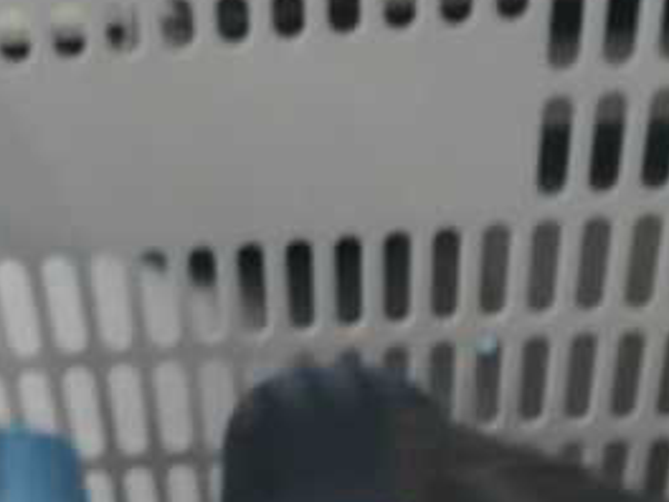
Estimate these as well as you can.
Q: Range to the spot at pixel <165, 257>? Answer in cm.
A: 47.0 cm
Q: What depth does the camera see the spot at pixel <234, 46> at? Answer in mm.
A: 436 mm
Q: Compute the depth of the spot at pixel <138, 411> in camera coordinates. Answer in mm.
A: 489 mm
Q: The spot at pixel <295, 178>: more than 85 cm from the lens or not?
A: No
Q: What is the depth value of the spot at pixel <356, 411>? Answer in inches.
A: 17.1 in
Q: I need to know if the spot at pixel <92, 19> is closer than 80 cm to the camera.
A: Yes
